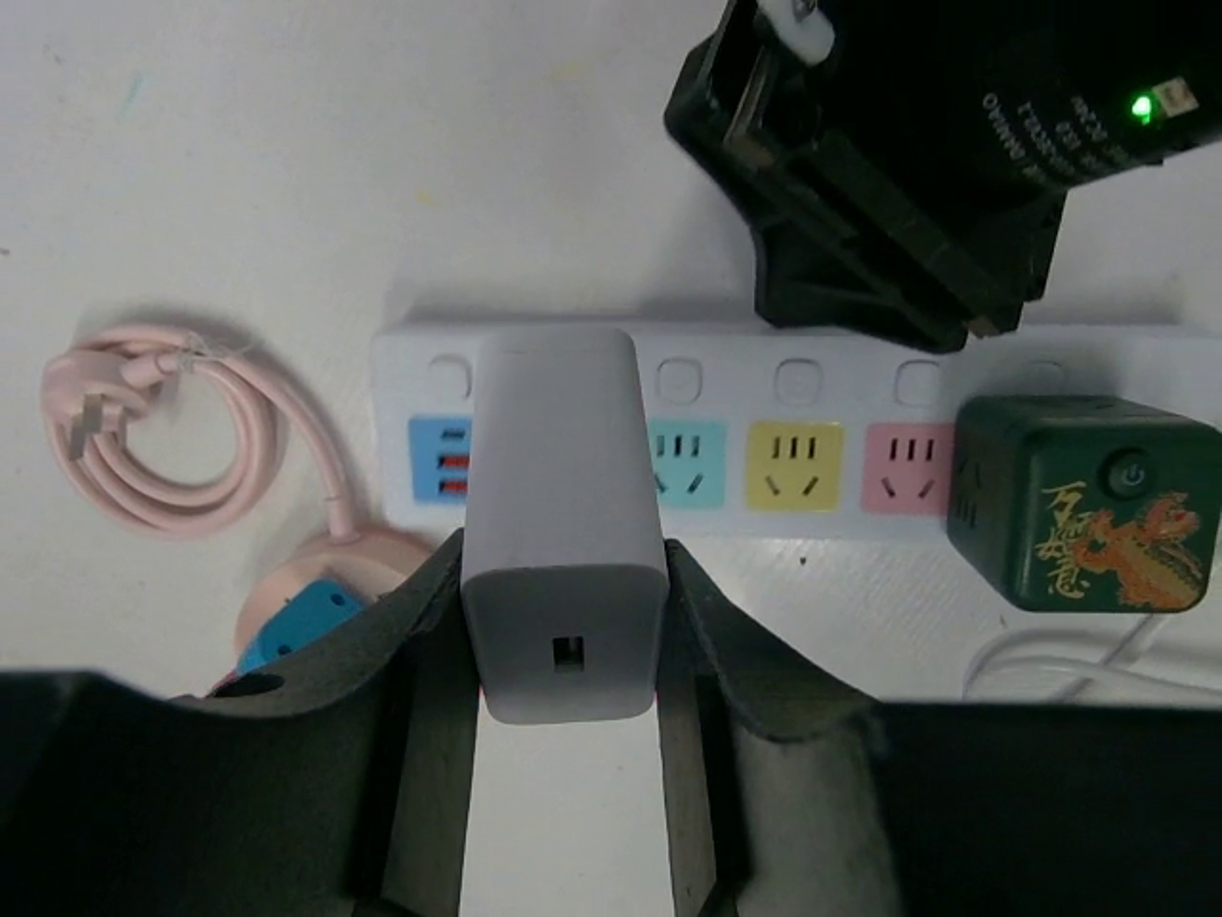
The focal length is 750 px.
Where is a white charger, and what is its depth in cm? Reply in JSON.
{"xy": [566, 583], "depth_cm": 11.2}
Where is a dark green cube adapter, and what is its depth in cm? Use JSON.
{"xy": [1083, 497], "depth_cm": 20.8}
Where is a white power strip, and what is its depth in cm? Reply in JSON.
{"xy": [787, 434], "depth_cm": 26.9}
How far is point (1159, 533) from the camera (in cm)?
20.8
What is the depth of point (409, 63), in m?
0.275
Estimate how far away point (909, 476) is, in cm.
26.9
